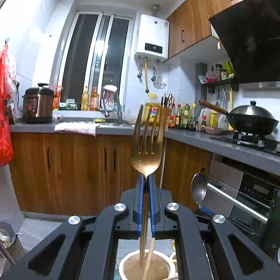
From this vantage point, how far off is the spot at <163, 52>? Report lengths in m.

1.350

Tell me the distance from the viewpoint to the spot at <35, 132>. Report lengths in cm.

78.9

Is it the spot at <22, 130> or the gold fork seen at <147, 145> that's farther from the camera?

spot at <22, 130>

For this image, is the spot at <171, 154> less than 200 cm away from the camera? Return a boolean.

true

